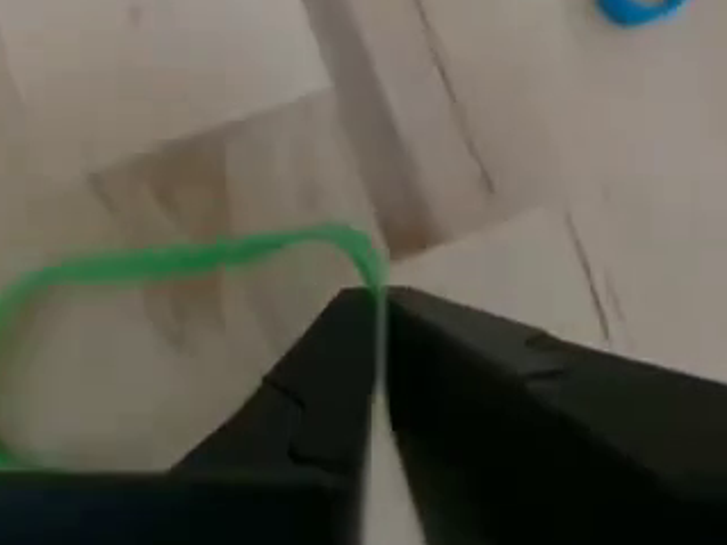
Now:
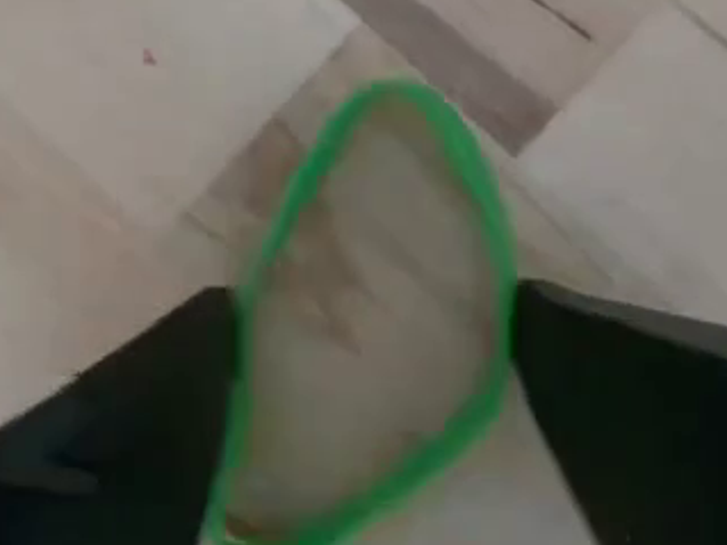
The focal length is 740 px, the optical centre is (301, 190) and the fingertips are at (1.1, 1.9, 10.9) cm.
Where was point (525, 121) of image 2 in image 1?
[414, 238]
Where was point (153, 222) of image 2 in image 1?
[64, 171]
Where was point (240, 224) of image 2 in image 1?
[142, 212]
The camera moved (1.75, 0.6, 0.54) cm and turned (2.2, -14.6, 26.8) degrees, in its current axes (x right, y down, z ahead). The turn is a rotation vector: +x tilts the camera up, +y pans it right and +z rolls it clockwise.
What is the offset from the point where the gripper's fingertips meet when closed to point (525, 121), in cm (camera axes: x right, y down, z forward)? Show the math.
Same point in image 1: (414, 238)
Lens distortion: small
With the camera's turn undone = (414, 238) rotated by (-2.2, 14.6, -26.8) degrees = (630, 164)
Shift in x = 630 - 525 = 105 px
Pixels from centre = 630 - 301 = 329 px
Depth = (focal length * move right - pixels from centre * move ahead) / shift = (740 * 1.75 - 329 * 0.54) / 105 = (1295 - 177.66) / 105 = 1117.34 / 105 = 10.6 cm
Right of the camera = (x - centre x) * depth / focal length = (525 - 301) * 10.6 / 740 = 3.2 cm
Down from the camera = (y - centre y) * depth / focal length = (121 - 190) * 10.6 / 740 = -1.0 cm
From the fingertips = (right, down, depth) - fingertips = (3.2, -1.0, 10.6) - (1.1, 1.9, 10.9) = (2.1, -2.9, -0.3) cm
Would the fingertips close on that exact spot? no
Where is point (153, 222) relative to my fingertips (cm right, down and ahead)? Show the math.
Same point in image 1: (64, 171)
Lens distortion: small
With the camera's turn undone = (64, 171) rotated by (-2.2, 14.6, -26.8) degrees = (276, 261)
Shift in x = 276 - 153 = 123 px
Pixels from centre = 276 - 301 = -25 px
Depth = (focal length * move right - pixels from centre * move ahead) / shift = (740 * 1.75 - (-25) * 0.54) / 123 = (1295 - (-13.5)) / 123 = 1308.5 / 123 = 10.6 cm
Right of the camera = (x - centre x) * depth / focal length = (153 - 301) * 10.6 / 740 = -2.1 cm
Down from the camera = (y - centre y) * depth / focal length = (222 - 190) * 10.6 / 740 = 0.5 cm
From the fingertips = (right, down, depth) - fingertips = (-2.1, 0.5, 10.6) - (1.1, 1.9, 10.9) = (-3.2, -1.4, -0.3) cm
Would the fingertips close on that exact spot? maybe
